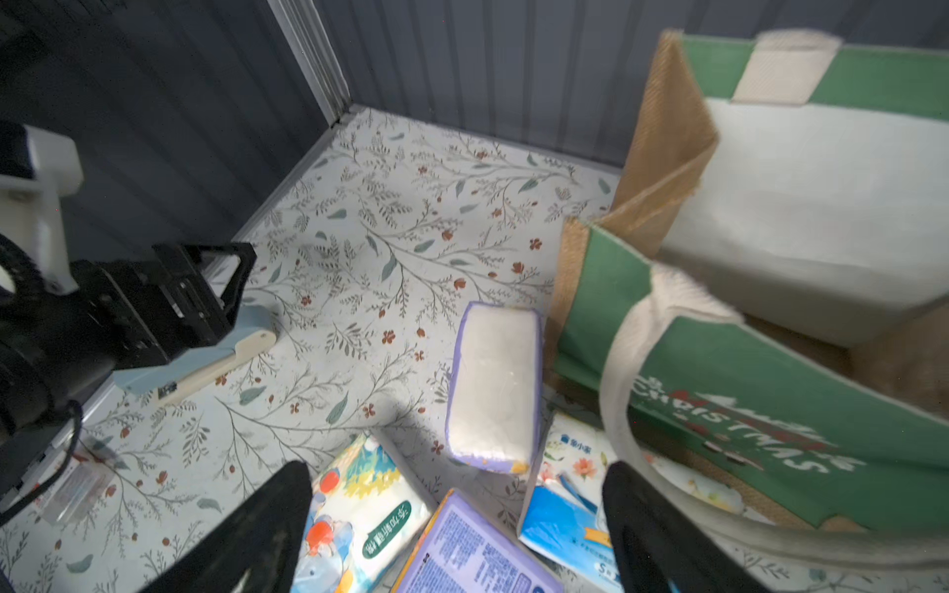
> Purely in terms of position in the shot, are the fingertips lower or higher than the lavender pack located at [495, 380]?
Lower
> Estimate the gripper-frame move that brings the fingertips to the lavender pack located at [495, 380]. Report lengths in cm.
Right 2.2 centimeters, then down 6.1 centimeters, then forward 11.2 centimeters
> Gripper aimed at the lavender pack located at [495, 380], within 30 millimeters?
No
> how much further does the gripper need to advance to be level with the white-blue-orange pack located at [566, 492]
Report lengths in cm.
Roughly 9.4 centimeters
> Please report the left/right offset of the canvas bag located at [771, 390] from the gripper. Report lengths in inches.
Right 5.3 inches
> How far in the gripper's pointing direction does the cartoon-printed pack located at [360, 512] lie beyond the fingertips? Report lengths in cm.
Roughly 10.0 centimeters
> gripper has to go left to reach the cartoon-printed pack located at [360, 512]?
Yes
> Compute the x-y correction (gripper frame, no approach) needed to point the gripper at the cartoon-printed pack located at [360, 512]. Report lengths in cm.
Left 8.1 centimeters, then down 17.7 centimeters
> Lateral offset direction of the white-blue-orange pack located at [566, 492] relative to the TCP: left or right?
Right
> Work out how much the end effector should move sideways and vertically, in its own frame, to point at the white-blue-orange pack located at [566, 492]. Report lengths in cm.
Right 7.6 centimeters, then down 14.3 centimeters
